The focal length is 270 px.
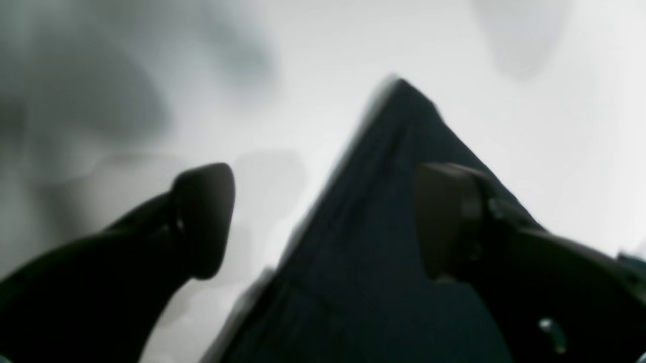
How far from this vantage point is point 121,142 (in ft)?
0.465

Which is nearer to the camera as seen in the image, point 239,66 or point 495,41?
point 239,66

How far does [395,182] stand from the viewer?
206 mm

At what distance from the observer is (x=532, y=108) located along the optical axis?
0.250 meters

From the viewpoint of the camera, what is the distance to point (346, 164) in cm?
19.1

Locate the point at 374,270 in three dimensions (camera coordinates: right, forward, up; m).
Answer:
(0.036, 0.212, -0.067)

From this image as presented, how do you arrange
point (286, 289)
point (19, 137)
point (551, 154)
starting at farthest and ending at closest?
1. point (551, 154)
2. point (286, 289)
3. point (19, 137)

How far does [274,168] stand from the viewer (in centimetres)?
17.3

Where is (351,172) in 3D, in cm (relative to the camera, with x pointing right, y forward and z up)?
(1.6, 19.3, 0.9)

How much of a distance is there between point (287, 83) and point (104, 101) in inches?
3.78

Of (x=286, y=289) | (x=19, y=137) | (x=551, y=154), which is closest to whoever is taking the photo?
(x=19, y=137)

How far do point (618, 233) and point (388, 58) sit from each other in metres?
0.366

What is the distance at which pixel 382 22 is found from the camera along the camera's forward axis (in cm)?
19.0

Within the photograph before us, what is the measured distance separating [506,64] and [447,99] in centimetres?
7.2

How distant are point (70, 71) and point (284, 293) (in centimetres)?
17.0

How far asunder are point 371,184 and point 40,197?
184 mm

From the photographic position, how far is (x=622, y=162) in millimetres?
311

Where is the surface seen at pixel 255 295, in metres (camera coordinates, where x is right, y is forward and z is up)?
(-0.048, 0.178, -0.073)

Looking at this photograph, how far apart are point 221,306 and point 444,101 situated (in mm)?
216

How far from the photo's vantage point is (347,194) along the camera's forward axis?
19.4 centimetres

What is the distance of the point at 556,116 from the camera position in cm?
26.2

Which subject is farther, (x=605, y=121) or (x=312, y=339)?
(x=605, y=121)

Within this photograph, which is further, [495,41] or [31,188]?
[495,41]
